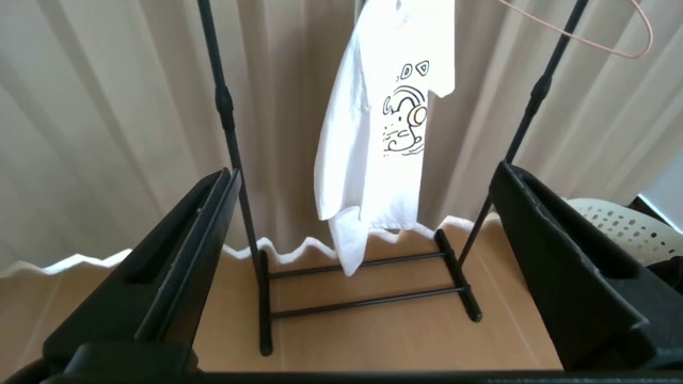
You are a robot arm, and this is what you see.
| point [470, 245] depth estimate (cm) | 127.3 |
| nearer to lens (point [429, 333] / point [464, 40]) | point [464, 40] |
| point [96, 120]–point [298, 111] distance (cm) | 53.4 |
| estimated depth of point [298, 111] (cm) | 98.7 |
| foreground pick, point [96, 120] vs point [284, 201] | point [96, 120] |
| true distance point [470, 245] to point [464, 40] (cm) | 70.0 |
